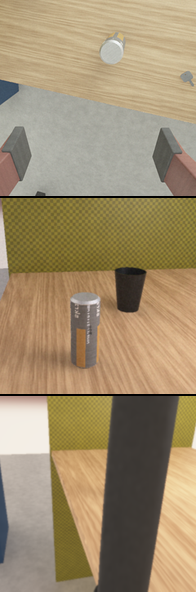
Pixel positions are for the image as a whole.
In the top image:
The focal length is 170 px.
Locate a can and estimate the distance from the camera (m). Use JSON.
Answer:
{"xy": [112, 48], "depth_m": 0.368}

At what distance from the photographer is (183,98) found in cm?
53.3

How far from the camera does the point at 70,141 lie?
201.2 centimetres

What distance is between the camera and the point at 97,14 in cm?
46.5

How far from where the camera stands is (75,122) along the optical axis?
186.3 centimetres

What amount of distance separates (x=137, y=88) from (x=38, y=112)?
1.57 meters

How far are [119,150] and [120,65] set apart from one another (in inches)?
62.20

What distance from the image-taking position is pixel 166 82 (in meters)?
0.52

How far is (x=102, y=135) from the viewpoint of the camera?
6.162 feet

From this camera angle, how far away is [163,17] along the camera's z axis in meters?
0.44

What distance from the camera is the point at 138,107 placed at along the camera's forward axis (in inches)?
22.59

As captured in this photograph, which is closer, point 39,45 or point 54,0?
point 54,0

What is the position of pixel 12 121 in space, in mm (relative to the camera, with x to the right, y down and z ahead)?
(-1015, 276, 2024)

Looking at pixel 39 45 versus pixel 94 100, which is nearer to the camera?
pixel 39 45

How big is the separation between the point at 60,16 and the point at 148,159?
1.82m

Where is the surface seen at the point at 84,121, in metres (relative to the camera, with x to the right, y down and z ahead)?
(-0.147, 0.256, 1.840)

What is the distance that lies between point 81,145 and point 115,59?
5.780ft

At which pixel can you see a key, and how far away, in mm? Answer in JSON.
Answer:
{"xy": [187, 77], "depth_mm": 498}
